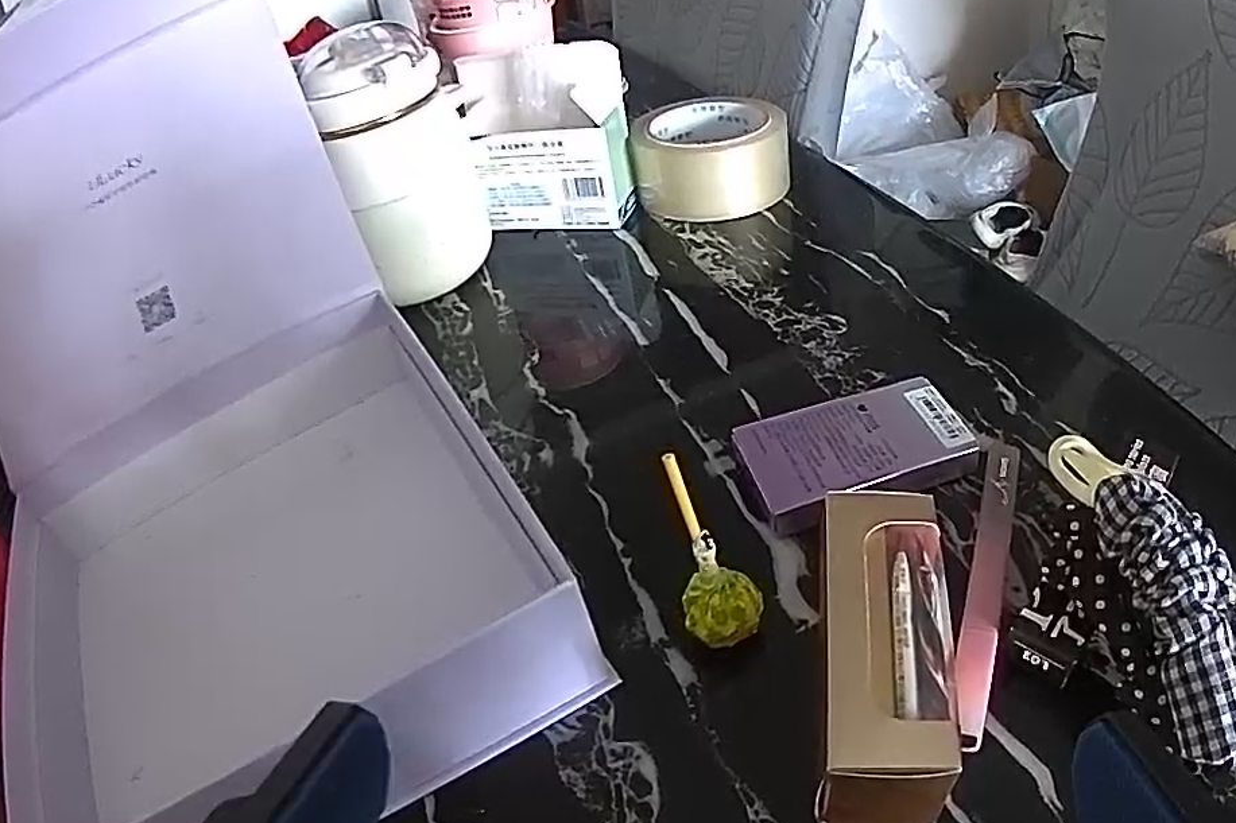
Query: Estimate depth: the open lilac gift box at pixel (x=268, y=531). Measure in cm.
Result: About 33.9 cm
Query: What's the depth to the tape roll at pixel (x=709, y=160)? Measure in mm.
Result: About 477 mm
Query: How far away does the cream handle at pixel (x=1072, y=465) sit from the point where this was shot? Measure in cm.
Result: About 30.6 cm
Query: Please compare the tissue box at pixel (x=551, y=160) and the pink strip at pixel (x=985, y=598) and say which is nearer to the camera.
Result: The pink strip
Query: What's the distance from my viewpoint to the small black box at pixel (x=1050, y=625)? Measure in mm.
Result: About 255 mm
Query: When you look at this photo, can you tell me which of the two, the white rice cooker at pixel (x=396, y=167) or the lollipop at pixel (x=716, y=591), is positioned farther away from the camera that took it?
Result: The white rice cooker
